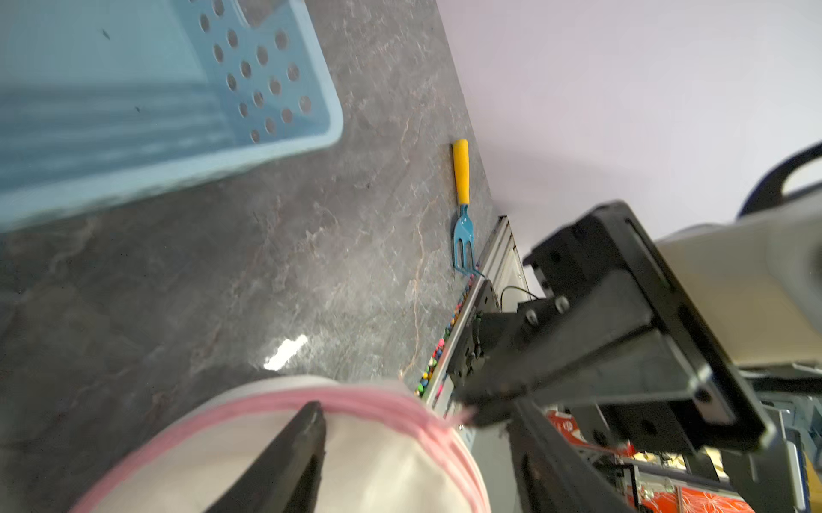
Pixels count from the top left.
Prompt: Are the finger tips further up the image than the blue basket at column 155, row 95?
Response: No.

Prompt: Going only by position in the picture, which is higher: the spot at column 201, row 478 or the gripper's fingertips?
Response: The gripper's fingertips.

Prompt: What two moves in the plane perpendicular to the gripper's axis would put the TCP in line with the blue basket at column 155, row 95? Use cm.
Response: Left: 14.0 centimeters, up: 8.9 centimeters.

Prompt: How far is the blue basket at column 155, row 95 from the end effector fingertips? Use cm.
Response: Approximately 20.1 centimeters.

